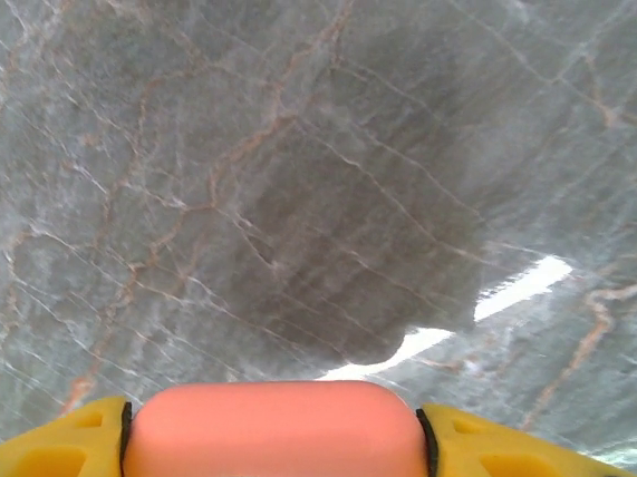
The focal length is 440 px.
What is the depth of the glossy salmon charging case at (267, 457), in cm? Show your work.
Actual span ≈ 4.9 cm
Edge pixels: (125, 457), (425, 457)
Apparent span = 425 - 125 = 300 px
Distance = focal length * actual span / apparent span = 440 * 4.9 / 300 = 7.2 cm
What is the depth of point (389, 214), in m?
0.108
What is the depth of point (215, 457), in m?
0.069
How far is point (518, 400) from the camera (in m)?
0.118
